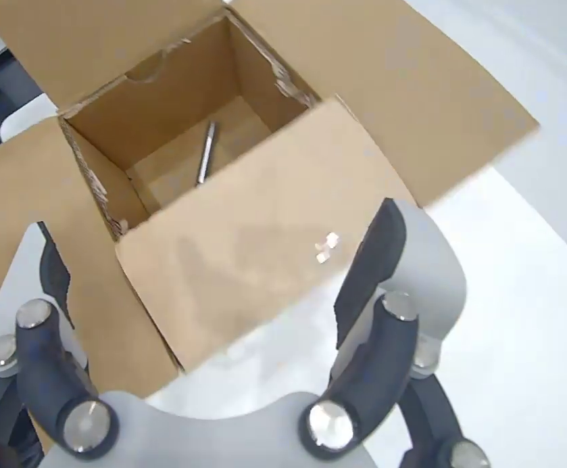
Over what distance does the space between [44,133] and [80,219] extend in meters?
0.12

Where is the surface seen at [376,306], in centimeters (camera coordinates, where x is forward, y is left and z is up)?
(8.5, -2.1, -1.8)

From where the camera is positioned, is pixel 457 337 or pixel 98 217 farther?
pixel 457 337

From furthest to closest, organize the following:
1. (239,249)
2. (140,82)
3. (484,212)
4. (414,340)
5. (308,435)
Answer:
1. (484,212)
2. (140,82)
3. (239,249)
4. (414,340)
5. (308,435)

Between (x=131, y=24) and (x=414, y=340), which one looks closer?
(x=414, y=340)

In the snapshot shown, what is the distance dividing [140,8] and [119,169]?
0.727ft

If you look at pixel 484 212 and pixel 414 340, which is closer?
pixel 414 340

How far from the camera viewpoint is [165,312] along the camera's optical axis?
0.26 m

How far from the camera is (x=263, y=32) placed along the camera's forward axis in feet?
1.05

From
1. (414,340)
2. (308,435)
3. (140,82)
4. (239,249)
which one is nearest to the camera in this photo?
(308,435)

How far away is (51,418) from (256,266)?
0.21 m

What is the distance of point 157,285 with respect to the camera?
0.26m

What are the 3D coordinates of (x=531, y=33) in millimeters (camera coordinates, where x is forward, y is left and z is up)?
(1257, -962, 755)

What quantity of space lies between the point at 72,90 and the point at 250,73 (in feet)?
0.70

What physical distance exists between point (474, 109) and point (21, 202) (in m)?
0.43

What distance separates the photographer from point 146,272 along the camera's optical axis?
0.864ft

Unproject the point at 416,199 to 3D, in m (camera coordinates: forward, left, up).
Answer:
(0.286, -0.107, 0.027)

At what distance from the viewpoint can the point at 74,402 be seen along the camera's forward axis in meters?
0.06

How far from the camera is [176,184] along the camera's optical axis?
0.44 meters

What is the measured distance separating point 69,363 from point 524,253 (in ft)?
1.66

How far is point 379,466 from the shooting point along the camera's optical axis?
397 millimetres

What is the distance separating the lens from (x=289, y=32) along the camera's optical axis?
31.8cm

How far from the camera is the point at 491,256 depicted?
0.45 meters
